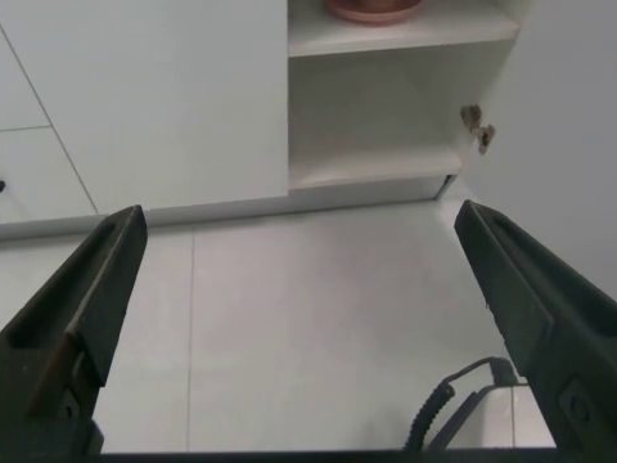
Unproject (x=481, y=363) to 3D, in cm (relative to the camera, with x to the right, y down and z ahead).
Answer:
(29.6, 22.7, 73.8)

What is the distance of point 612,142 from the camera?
1.897ft

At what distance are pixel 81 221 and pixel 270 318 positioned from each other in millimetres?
472

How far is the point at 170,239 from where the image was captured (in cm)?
90.3

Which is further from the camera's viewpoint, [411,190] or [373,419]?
[411,190]

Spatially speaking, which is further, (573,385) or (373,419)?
(373,419)

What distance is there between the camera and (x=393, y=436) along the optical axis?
2.219 ft

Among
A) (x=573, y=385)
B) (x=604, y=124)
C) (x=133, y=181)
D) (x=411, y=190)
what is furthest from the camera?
(x=411, y=190)

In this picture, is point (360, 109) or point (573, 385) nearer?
point (573, 385)

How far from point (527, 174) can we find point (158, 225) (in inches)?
29.15

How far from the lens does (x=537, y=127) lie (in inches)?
27.09

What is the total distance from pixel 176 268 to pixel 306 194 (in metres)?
0.325

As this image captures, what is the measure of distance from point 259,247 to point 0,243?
23.07 inches

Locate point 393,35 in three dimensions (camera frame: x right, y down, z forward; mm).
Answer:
(135, -316, 681)

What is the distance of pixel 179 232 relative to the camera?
3.010 ft

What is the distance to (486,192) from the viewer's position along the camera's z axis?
83.8cm

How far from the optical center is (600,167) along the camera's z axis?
0.600m

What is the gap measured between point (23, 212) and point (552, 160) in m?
0.955

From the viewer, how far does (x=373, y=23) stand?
69.7cm

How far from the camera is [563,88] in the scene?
631mm

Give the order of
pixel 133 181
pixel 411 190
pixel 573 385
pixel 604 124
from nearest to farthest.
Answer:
pixel 573 385, pixel 604 124, pixel 133 181, pixel 411 190

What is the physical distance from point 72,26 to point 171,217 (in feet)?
1.483

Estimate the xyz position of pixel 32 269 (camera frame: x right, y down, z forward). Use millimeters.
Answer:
(-592, 81, 833)
